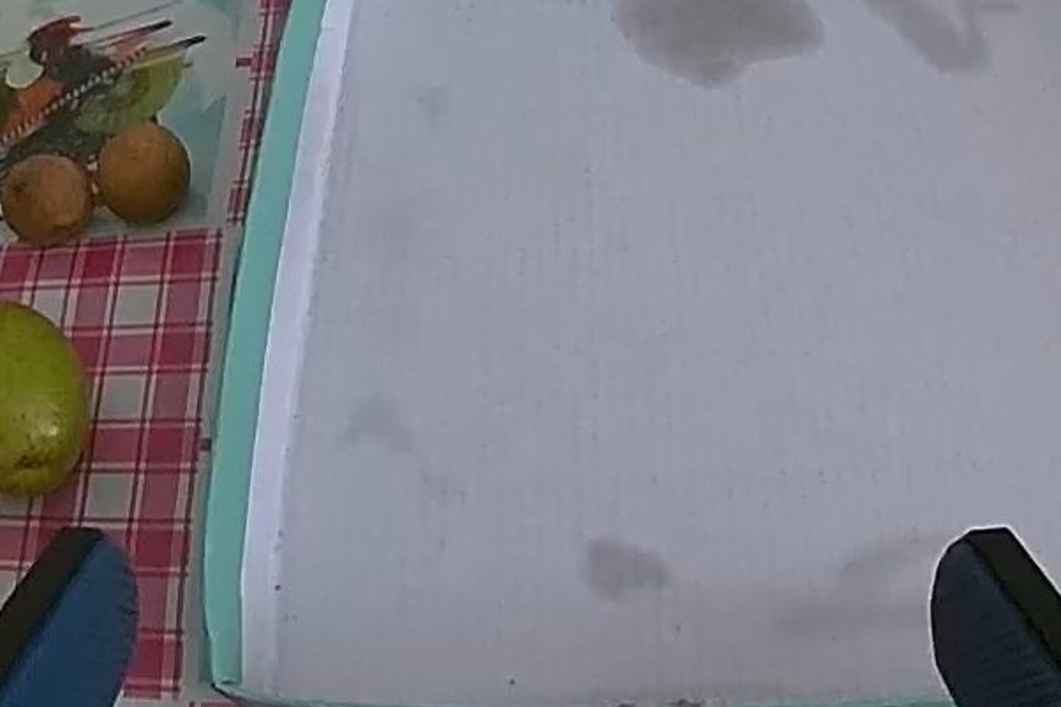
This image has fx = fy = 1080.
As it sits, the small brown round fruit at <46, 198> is 20 mm tall.
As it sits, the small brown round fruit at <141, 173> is 19 mm tall.
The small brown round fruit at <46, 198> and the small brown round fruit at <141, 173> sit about 27 mm from each other.
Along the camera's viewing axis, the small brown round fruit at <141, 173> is 271 mm out.
